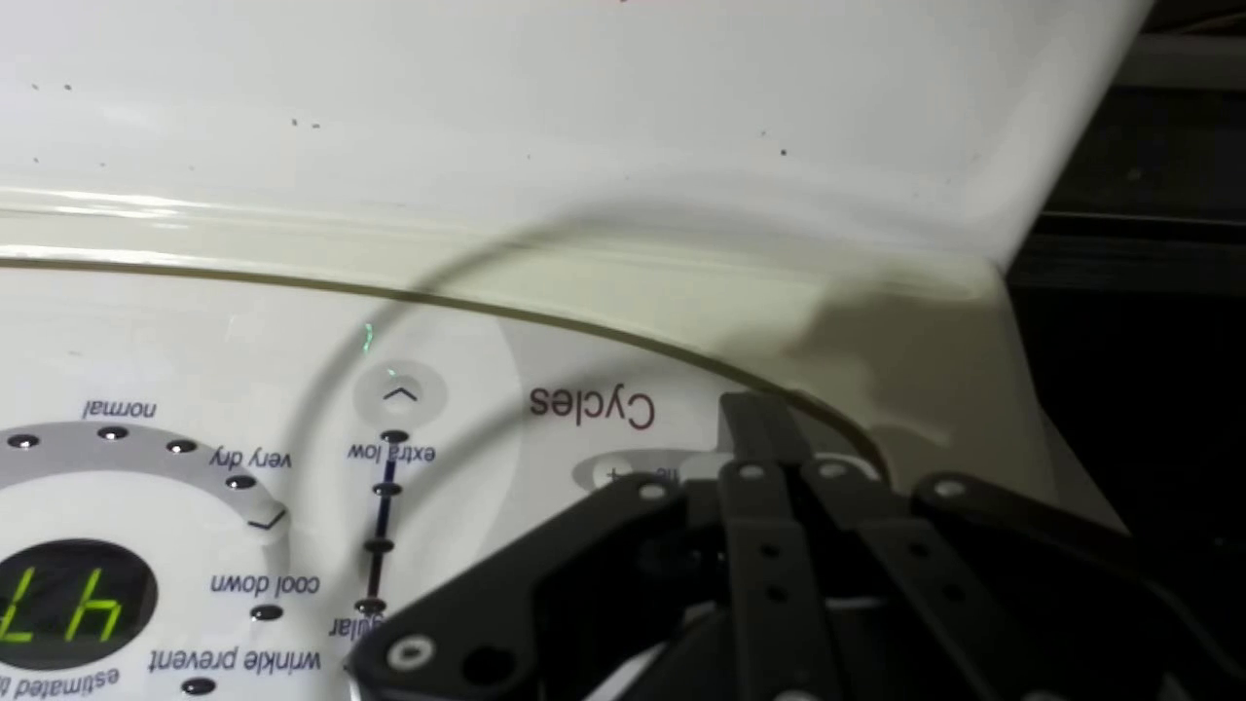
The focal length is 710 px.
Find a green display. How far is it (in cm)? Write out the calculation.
Location: (75, 582)
Opposite edges: (78, 539), (78, 664)
Size in the image = 664 - 539 = 125 px
Real size ≈ 2.5 cm
Distance = focal length · real size / size in the image = 710 · 2.5 / 125 = 14.2 cm
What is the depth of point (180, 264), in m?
0.18
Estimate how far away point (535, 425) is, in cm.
17.1
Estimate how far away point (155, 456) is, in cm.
15.7
